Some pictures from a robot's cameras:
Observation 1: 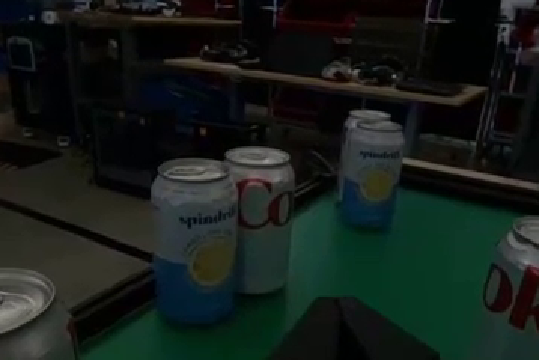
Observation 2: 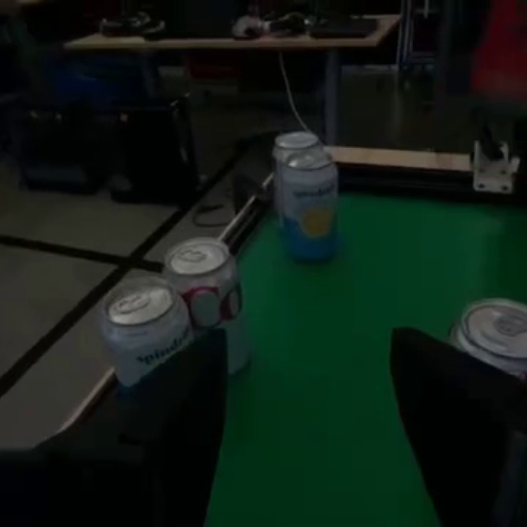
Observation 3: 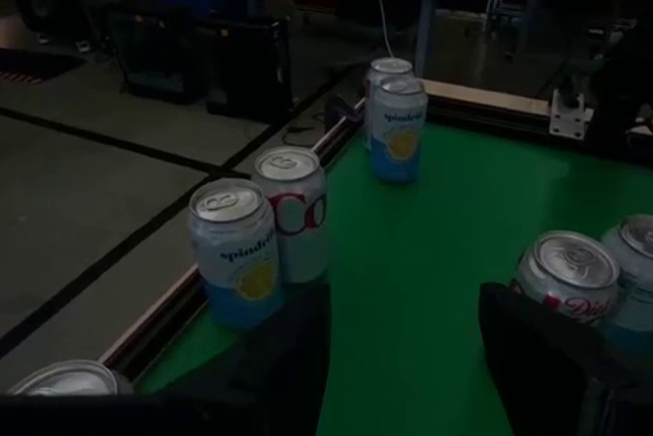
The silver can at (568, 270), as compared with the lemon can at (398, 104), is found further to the right in the image.
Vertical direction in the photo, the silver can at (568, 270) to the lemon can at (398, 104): up.
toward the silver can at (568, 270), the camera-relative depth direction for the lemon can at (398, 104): closer
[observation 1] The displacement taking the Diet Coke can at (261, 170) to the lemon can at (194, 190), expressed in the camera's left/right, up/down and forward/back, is 0.044 m left, 0.020 m down and 0.046 m back.
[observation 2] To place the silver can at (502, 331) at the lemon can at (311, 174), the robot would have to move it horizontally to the left in the image.
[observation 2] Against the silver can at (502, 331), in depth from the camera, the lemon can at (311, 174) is farther.
